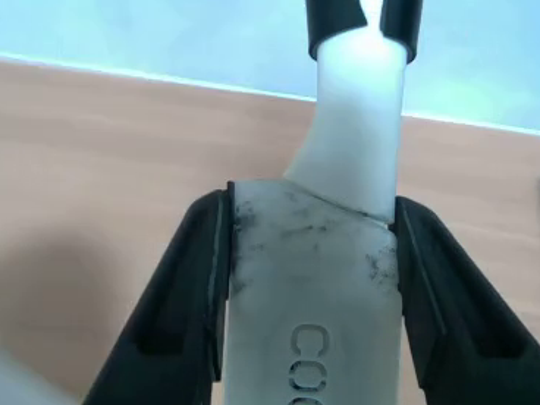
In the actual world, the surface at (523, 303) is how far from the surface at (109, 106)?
About 0.528 m.

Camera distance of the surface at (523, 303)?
About 0.455 m.

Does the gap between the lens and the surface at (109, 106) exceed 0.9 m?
No.

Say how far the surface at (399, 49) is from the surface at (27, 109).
About 0.621 m.

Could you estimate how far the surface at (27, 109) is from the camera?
About 0.634 m.

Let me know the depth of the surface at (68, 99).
About 0.633 m.

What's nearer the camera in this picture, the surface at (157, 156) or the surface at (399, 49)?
The surface at (399, 49).

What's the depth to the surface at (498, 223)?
About 0.520 m.

